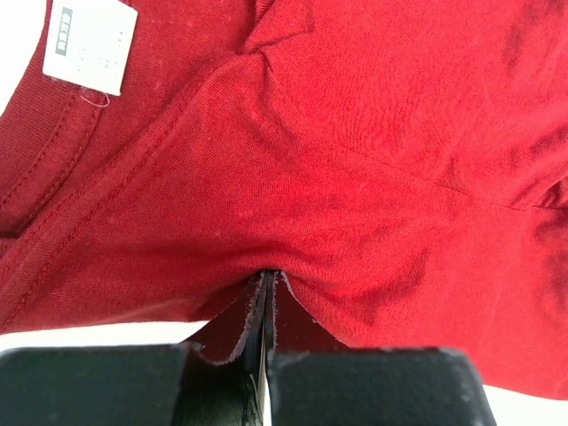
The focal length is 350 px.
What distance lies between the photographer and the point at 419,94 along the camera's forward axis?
150 mm

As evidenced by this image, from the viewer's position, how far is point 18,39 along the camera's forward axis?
99 mm

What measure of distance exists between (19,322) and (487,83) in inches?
8.41

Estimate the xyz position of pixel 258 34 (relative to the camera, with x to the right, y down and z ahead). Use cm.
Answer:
(-1.1, -6.4, 12.2)

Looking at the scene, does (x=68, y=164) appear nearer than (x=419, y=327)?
Yes

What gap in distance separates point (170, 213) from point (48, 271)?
4.4 centimetres

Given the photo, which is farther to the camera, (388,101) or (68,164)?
(388,101)

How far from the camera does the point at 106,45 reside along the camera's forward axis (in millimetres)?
105

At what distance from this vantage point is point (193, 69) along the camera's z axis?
117 mm

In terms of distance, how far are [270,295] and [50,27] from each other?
0.336ft

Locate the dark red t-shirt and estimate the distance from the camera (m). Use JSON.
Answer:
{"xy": [355, 177], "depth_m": 0.149}

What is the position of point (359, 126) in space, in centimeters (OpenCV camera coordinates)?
(2.9, -3.7, 14.4)

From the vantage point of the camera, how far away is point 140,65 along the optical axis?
11.1 cm

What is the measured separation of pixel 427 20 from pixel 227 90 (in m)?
0.089

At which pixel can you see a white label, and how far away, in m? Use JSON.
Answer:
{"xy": [89, 43], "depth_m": 0.103}

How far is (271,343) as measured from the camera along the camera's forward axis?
7.7cm

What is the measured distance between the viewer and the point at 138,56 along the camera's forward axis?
0.110 meters

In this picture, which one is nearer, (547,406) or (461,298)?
(461,298)

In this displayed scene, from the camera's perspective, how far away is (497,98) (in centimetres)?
16.3
